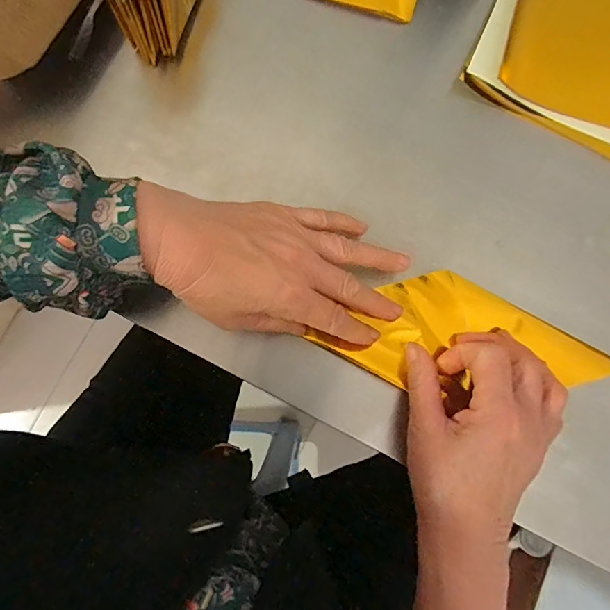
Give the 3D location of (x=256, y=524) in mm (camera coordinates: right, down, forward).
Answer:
(-46, 202, 422)

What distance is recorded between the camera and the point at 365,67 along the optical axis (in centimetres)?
35.4

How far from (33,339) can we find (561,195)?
1.04 meters

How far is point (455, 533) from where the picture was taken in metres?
0.26

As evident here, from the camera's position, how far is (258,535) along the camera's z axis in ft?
1.35

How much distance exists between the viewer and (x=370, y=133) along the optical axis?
13.72 inches

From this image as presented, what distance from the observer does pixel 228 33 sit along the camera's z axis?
351mm

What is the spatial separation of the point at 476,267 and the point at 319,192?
0.14m

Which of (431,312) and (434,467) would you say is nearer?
(434,467)

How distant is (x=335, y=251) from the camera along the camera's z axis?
0.940ft

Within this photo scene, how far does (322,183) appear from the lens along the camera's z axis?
0.34 m

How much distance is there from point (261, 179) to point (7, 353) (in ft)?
3.01

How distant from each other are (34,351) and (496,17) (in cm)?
103.4

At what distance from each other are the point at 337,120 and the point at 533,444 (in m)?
0.27

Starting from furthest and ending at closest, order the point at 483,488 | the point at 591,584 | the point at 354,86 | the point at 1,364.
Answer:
the point at 1,364
the point at 591,584
the point at 354,86
the point at 483,488

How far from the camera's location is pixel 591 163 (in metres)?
0.35

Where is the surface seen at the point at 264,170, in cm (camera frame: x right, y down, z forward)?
(-3.3, -10.8, 33.6)

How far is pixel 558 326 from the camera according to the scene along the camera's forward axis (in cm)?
33.2

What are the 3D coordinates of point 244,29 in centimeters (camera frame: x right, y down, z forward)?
(-5.2, -24.0, 35.1)

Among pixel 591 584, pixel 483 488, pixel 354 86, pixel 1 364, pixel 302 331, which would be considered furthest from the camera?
pixel 1 364

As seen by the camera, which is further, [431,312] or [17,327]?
[17,327]

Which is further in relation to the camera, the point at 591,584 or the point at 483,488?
the point at 591,584

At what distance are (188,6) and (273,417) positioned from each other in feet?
2.78
